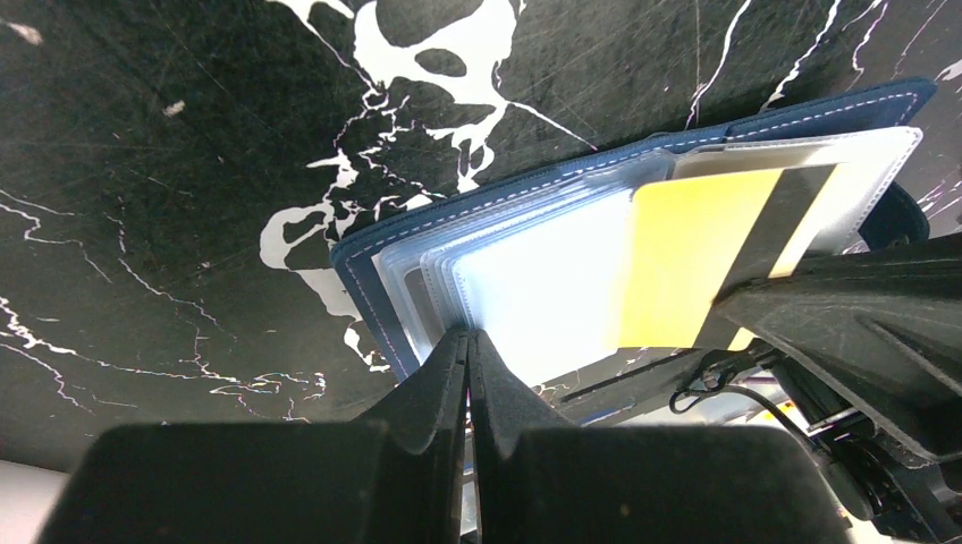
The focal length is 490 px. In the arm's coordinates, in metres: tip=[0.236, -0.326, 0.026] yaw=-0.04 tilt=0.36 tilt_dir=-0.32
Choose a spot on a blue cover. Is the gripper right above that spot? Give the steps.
Blue cover: at (879, 107)
Going straight down, the gripper lands at: (452, 304)
Offset right in the image ≈ 0.119 m
Offset up in the image ≈ 0.051 m
Image right, in the arm's axes = (cos(yaw), sin(yaw)) = (cos(-0.04), sin(-0.04)) = (0.999, -0.040)
Image up, in the arm's axes = (-sin(yaw), cos(yaw)) = (0.040, 0.999)
Move = offset right · image right + offset up · image up = 0.119 · (0.999, -0.040) + 0.051 · (0.040, 0.999) = (0.121, 0.046) m
Target = tip + move = (0.236, -0.326) + (0.121, 0.046) = (0.357, -0.280) m
Length of the move = √(0.121² + 0.046²) = 0.129 m
Lined up (within 0.02 m)? 0.129 ≥ 0.02, so no
